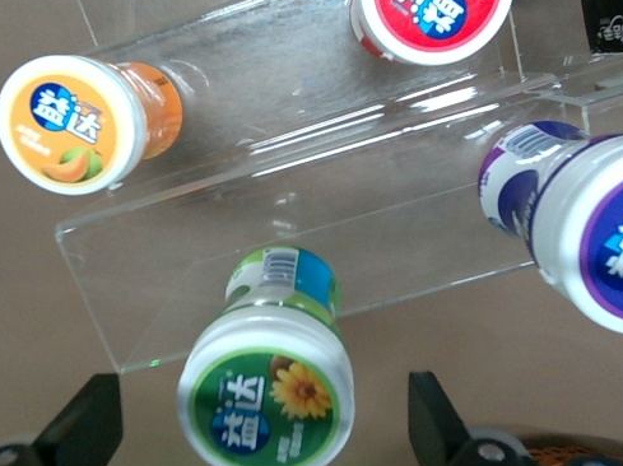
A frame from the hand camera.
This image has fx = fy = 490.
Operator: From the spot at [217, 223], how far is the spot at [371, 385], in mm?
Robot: 250mm
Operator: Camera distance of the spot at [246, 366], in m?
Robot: 0.146m
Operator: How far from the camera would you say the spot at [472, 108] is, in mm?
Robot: 204mm
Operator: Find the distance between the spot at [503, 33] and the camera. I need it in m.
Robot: 0.325m
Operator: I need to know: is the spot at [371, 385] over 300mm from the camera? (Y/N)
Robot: Y
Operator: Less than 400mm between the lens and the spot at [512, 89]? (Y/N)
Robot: Y
